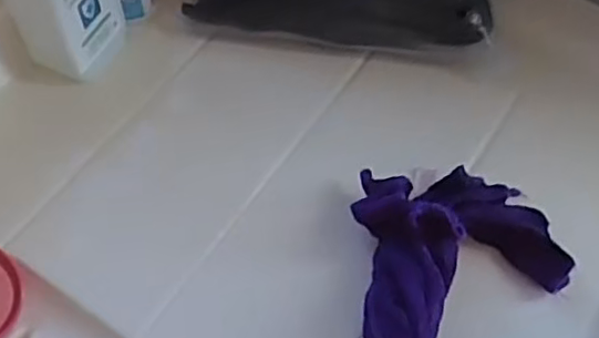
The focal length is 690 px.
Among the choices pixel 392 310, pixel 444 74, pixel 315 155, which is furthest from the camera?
pixel 444 74

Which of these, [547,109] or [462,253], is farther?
[547,109]

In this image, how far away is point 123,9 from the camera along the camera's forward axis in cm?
61.6

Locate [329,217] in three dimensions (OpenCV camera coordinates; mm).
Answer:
(23, 38, 545)

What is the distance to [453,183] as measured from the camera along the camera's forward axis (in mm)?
515

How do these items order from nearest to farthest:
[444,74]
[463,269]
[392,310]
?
[392,310]
[463,269]
[444,74]

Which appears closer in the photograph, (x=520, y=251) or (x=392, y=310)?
(x=392, y=310)

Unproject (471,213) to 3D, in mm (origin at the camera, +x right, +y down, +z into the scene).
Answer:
(126, 33, 516)

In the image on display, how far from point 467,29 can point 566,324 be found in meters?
0.255

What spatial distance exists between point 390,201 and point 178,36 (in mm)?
277

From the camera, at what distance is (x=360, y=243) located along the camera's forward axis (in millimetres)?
525

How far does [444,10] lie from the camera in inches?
23.54

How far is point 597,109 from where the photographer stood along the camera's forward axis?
59.9cm

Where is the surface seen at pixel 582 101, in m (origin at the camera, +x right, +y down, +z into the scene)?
(0.240, -0.057, 0.604)

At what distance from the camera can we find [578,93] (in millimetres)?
611

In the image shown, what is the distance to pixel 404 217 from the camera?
0.482 meters

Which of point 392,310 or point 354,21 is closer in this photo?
point 392,310

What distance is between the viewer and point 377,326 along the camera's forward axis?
0.460 metres

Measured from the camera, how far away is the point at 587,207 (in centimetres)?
55.5

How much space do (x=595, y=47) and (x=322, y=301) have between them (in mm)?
338

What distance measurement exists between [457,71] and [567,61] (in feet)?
0.303

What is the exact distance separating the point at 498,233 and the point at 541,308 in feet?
0.199

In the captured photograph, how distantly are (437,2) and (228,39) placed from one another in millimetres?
190
